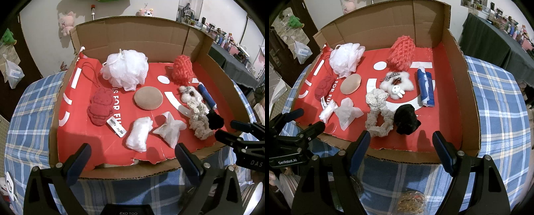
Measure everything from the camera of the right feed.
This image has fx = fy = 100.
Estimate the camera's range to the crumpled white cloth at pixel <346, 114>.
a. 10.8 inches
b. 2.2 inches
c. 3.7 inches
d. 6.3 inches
d

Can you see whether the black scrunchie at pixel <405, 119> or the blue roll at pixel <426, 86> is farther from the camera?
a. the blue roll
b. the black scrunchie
a

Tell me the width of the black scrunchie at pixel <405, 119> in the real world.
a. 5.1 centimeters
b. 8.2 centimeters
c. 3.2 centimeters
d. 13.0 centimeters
c

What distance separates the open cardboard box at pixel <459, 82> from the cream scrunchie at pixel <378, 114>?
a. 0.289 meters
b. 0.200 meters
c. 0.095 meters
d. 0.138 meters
d

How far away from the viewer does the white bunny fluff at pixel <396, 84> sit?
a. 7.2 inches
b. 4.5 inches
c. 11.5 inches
a

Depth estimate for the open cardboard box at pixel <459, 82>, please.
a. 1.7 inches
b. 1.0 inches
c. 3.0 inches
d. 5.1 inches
d

